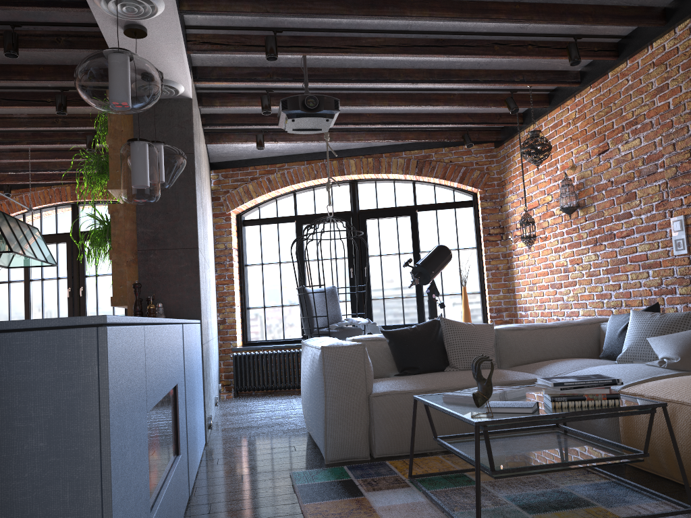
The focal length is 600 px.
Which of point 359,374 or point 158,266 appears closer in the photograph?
point 359,374

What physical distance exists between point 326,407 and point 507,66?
10.4 ft

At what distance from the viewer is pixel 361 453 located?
3320 mm

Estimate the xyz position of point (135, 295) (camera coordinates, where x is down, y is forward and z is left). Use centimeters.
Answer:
(21, 390, 137)

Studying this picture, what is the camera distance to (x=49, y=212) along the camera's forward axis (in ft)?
25.3

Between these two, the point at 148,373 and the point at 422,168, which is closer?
the point at 148,373

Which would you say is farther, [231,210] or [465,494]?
[231,210]

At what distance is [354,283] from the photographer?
23.3 feet

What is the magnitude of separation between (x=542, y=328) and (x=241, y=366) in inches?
141

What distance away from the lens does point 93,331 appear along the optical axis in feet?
3.97

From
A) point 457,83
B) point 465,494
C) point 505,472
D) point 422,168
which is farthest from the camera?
point 422,168

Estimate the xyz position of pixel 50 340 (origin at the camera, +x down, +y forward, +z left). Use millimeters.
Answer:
(154, 1194, 589)

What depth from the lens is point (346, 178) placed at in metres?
7.05

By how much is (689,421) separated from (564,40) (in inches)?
119

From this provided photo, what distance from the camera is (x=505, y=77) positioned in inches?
192

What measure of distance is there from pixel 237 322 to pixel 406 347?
11.5ft

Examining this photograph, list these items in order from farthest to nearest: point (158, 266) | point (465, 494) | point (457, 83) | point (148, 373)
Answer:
point (457, 83) → point (158, 266) → point (465, 494) → point (148, 373)

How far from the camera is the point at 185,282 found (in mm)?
4119

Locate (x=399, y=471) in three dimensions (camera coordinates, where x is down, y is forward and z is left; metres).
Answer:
(1.05, 3.03, -0.27)

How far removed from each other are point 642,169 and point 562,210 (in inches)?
36.2

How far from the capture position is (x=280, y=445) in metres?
3.87

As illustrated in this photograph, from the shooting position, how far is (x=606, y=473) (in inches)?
105

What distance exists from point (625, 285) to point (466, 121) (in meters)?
2.25
